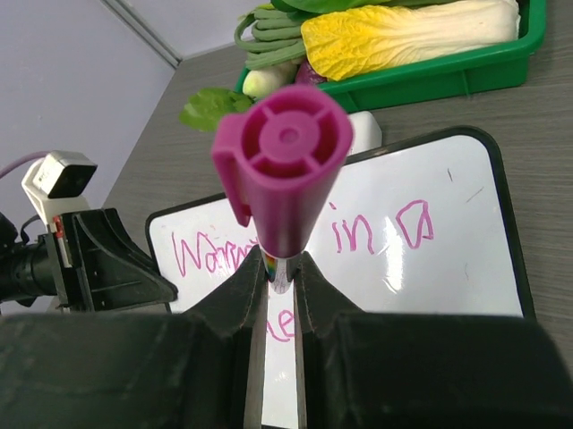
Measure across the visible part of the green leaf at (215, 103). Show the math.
True span ≈ 7.7 cm
Opposite edges: (185, 123), (235, 92)
Apparent span = √((235 − 185)² + (123 − 92)²) = 59 px
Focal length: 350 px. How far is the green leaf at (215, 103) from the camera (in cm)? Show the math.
Depth = focal length × true span / apparent span = 350 × 7.7 / 59 = 45.7 cm
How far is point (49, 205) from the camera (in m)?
0.33
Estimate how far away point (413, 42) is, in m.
0.34
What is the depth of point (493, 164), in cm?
18.8
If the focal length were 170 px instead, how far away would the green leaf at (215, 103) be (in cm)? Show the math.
Depth = focal length × true span / apparent span = 170 × 7.7 / 59 = 22.2 cm
